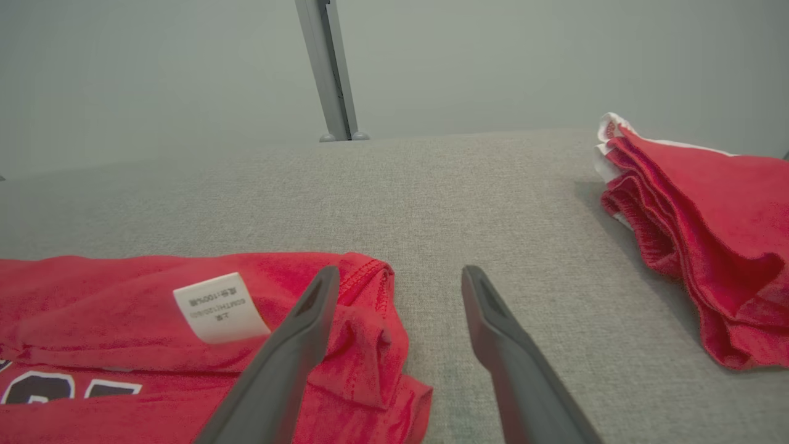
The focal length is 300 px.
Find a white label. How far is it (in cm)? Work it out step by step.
Position in the image: (214, 301)
Endpoints: (187, 321), (253, 302)
Apparent size = √((253 - 187)² + (321 - 302)²) = 69 px
Actual size ≈ 2.5 cm
Distance = focal length × actual size / apparent size = 300 × 2.5 / 69 = 10.9 cm
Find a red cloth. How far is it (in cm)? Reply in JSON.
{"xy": [91, 318], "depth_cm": 13.8}
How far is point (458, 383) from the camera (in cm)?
13.5
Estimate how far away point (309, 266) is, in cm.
15.9
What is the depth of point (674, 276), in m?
0.162
